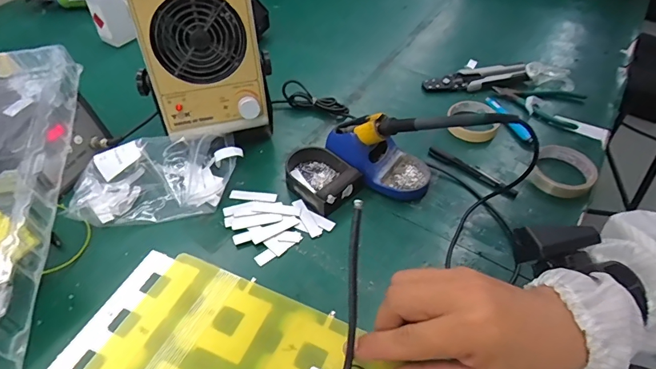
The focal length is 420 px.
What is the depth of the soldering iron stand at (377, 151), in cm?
59.1
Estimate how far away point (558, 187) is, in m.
0.598
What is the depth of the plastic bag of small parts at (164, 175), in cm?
57.2
